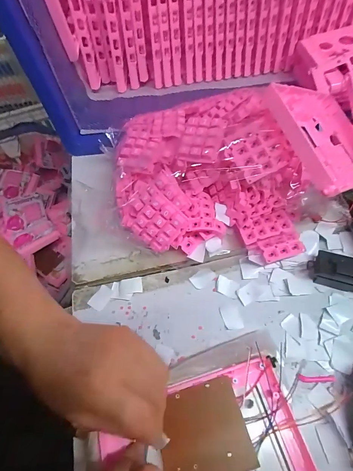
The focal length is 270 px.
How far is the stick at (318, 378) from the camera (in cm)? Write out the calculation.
Opposite edges: (297, 378), (335, 379)
Real span ≈ 3.8 cm
Apparent span = √((335 − 297)² + (379 − 378)²) = 38 px
Depth = focal length × real span / apparent span = 270 × 3.8 / 38 = 27.0 cm
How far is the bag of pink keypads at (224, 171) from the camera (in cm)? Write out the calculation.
Opposite edges: (115, 183), (306, 183)
Real span ≈ 23.7 cm
Apparent span = 306 − 115 = 191 px
Depth = focal length × real span / apparent span = 270 × 23.7 / 191 = 33.5 cm
